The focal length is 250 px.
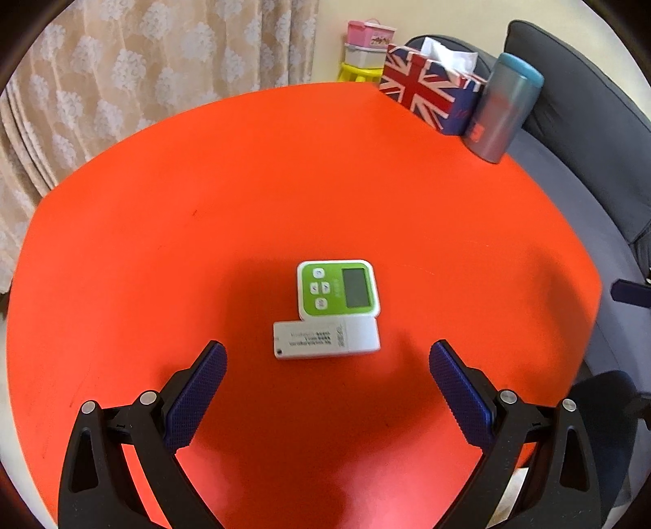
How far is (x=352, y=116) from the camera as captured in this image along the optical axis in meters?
0.27

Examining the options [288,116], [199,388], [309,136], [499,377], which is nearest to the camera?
[199,388]

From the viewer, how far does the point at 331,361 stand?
0.13m

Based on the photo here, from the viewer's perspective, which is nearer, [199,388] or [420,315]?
[199,388]

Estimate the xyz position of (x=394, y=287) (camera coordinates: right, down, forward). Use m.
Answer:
(0.043, 0.008, 0.160)

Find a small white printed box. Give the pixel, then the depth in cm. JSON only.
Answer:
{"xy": [328, 340], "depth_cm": 13.2}

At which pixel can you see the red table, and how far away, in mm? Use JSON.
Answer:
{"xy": [285, 183], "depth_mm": 197}

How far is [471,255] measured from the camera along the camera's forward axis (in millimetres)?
181

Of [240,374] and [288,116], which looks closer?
[240,374]

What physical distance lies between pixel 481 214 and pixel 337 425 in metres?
0.22

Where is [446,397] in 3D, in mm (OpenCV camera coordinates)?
(50, 51, 88)

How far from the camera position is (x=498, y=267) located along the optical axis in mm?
179

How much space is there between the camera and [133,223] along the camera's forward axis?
0.17 metres

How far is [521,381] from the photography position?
132 millimetres

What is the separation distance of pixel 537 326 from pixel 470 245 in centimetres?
9.5

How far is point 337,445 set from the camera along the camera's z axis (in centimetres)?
11.1

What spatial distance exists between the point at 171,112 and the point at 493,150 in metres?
1.09

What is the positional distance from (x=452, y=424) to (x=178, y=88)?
117.1 centimetres

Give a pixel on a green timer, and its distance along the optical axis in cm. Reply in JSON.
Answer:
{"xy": [338, 289], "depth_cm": 14.8}

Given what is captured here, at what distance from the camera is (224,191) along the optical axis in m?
0.19
